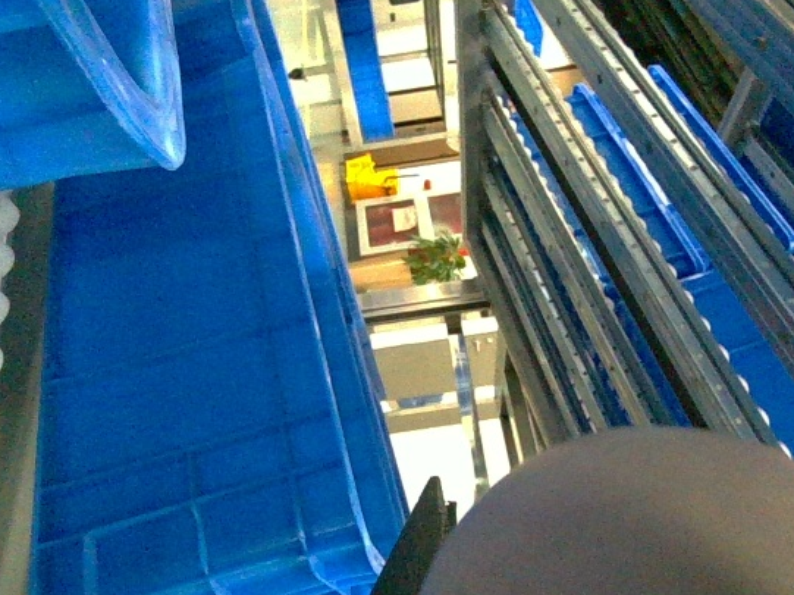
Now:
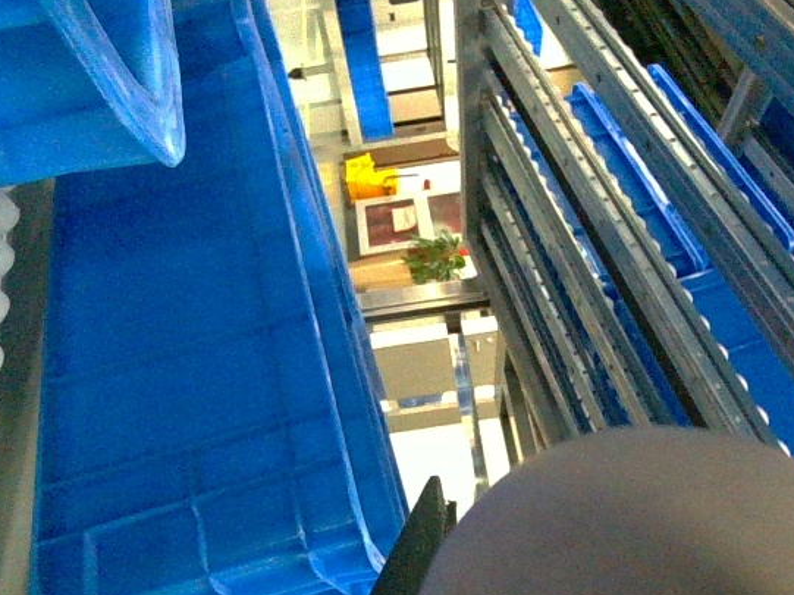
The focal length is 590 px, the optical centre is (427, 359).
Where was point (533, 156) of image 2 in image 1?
[534, 157]
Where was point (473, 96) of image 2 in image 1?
[473, 96]
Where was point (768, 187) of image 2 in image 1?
[769, 188]
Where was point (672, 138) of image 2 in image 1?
[673, 139]
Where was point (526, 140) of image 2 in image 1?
[526, 140]
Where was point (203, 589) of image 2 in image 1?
[203, 592]
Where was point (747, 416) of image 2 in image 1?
[748, 418]
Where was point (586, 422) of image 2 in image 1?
[586, 423]
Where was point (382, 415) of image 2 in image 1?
[382, 415]
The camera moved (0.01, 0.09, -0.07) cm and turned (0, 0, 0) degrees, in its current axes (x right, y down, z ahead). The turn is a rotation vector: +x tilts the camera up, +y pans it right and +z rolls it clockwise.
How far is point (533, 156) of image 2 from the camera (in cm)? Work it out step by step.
In image 1: (534, 157)
Lens distortion: small
With the camera's turn undone = (534, 157) rotated by (0, 0, 0) degrees = (534, 157)
Disparity in x = 534 − 533 = 1 px, too small to triangulate
Estimated depth ≈ 101.5 cm
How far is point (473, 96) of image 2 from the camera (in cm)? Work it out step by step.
In image 1: (473, 96)
Lens distortion: small
With the camera's turn undone = (473, 96) rotated by (0, 0, 0) degrees = (473, 96)
Disparity in x = 473 − 473 = 0 px, too small to triangulate
Estimated depth ≈ 99.6 cm
